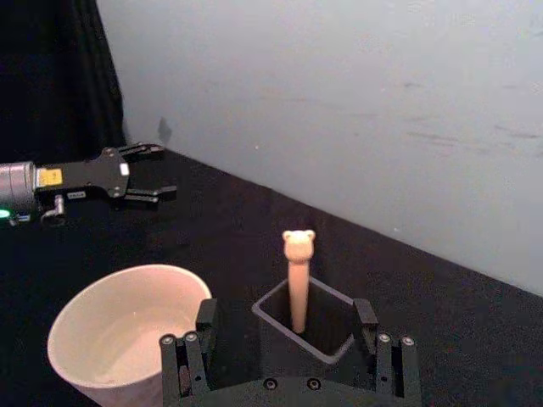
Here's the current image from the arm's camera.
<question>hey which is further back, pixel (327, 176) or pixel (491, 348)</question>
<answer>pixel (327, 176)</answer>
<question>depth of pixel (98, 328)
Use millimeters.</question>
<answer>about 318 mm</answer>
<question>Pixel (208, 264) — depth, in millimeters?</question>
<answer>about 461 mm</answer>
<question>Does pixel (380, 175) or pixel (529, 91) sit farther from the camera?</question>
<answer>pixel (380, 175)</answer>
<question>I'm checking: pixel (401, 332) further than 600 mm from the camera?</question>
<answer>no</answer>
